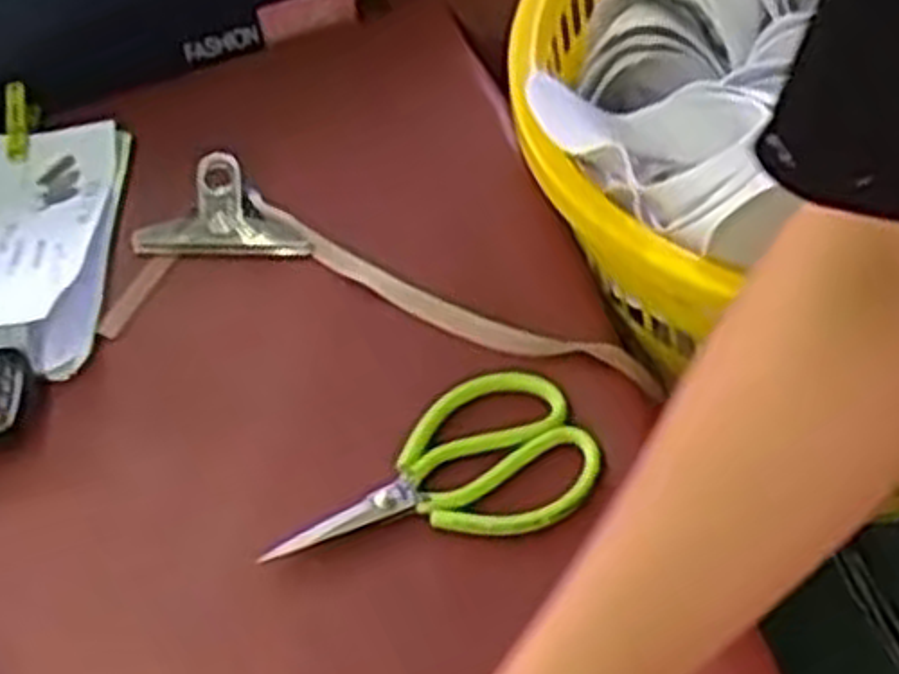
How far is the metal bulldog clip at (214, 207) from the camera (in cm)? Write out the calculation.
Endpoints: (131, 239), (310, 241)
True size ≈ 11.9 cm
Size in pixels = √((310 − 131)² + (241 − 239)²) = 179 px
Focal length ≈ 1230 px
Distance = focal length × true size ÷ size in pixels = 1230 × 11.9 ÷ 179 = 81.8 cm
